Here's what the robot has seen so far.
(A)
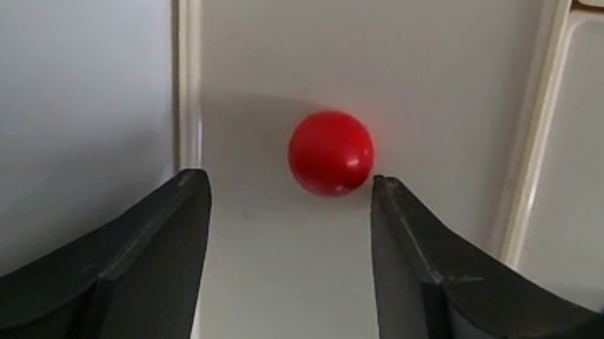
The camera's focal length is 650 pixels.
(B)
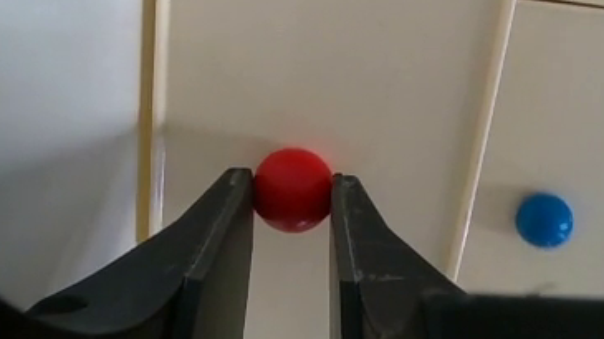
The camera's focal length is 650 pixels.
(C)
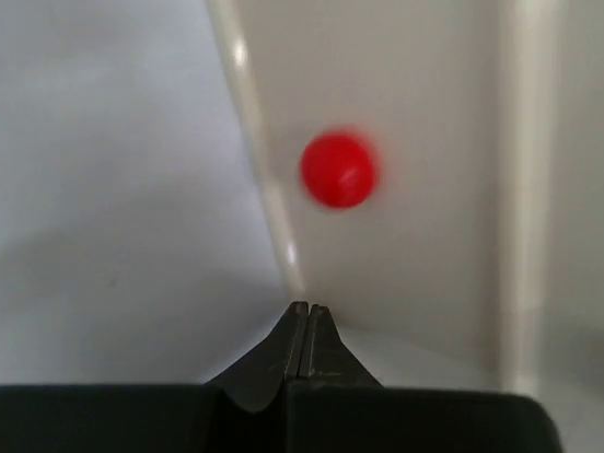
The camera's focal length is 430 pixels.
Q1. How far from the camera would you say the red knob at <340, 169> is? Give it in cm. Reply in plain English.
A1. The red knob at <340, 169> sits 10.0 cm from the camera.

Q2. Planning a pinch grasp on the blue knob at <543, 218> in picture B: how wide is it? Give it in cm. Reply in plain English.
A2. In reality, the blue knob at <543, 218> in picture B is 1.9 cm wide.

